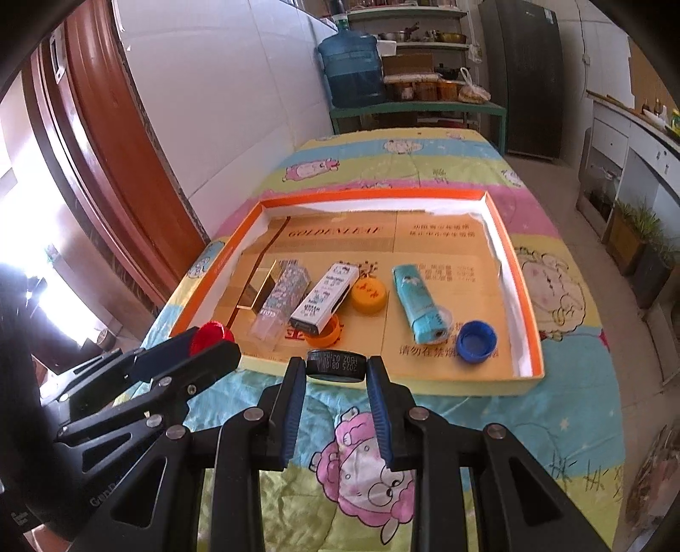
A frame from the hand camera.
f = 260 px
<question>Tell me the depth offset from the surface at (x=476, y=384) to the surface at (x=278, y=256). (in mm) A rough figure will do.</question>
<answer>149 millimeters.</answer>
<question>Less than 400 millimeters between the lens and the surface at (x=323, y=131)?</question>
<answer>no</answer>
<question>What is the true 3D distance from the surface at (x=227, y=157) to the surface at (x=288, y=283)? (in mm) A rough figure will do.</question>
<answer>~333 millimeters</answer>
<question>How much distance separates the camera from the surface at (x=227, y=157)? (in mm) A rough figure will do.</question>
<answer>The surface at (x=227, y=157) sits about 395 millimeters away.</answer>
